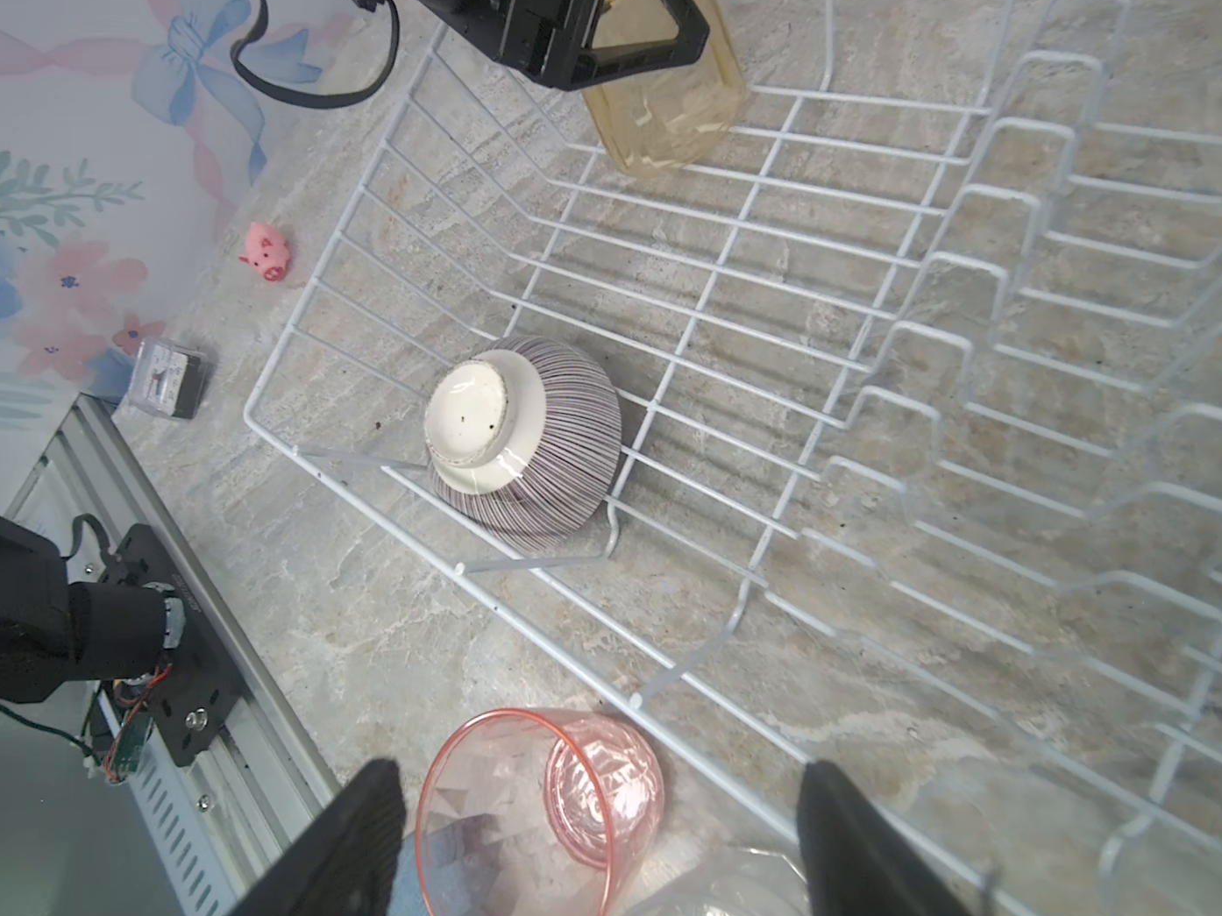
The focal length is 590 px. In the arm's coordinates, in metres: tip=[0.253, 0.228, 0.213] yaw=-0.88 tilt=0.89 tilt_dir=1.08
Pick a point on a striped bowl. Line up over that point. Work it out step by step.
Striped bowl: at (523, 410)
Spot straight below the gripper: (781, 715)
Error right in the picture ≈ -0.092 m
Error up in the picture ≈ 0.127 m
Picture right, in the arm's axes = (cos(yaw), sin(yaw)) = (cos(-0.88), sin(-0.88)) = (0.637, -0.771)
Picture up, in the arm's axes = (-sin(yaw), cos(yaw)) = (0.771, 0.637)
Move = error right · picture right + error up · picture up = -0.092 · (0.637, -0.771) + 0.127 · (0.771, 0.637) = (0.039, 0.152) m
Goal = tip + move = (0.253, 0.228) + (0.039, 0.152) = (0.292, 0.380) m
Length of the move = √(0.039² + 0.152²) = 0.157 m
Already lined up (within 0.02 m)? 0.157 ≥ 0.02, so no
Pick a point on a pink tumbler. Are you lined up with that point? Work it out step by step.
Pink tumbler: at (541, 794)
Spot straight below the gripper: (781, 715)
Error right in the picture ≈ -0.125 m
Error up in the picture ≈ -0.037 m
Picture right, in the arm's axes = (cos(yaw), sin(yaw)) = (cos(-0.88), sin(-0.88)) = (0.637, -0.771)
Picture up, in the arm's axes = (-sin(yaw), cos(yaw)) = (0.771, 0.637)
Move = error right · picture right + error up · picture up = -0.125 · (0.637, -0.771) + (-0.037) · (0.771, 0.637) = (-0.108, 0.073) m
Goal = tip + move = (0.253, 0.228) + (-0.108, 0.073) = (0.145, 0.301) m
Length of the move = √((-0.108)² + 0.073²) = 0.130 m
Lined up (within 0.02 m)? 0.130 ≥ 0.02, so no
